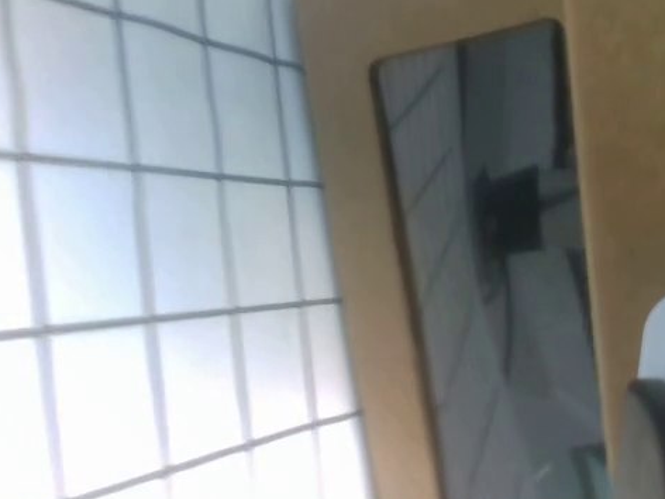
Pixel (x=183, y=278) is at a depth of 29.7 centimetres.
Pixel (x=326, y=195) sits 36.2 centimetres from the camera.
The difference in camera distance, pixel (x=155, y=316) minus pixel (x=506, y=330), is -4.5 centimetres.
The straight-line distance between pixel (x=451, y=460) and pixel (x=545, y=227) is 10.3 centimetres.
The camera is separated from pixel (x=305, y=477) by 33.5 centimetres.
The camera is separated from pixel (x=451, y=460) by 34.4 centimetres.
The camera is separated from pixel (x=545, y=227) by 31.8 centimetres.
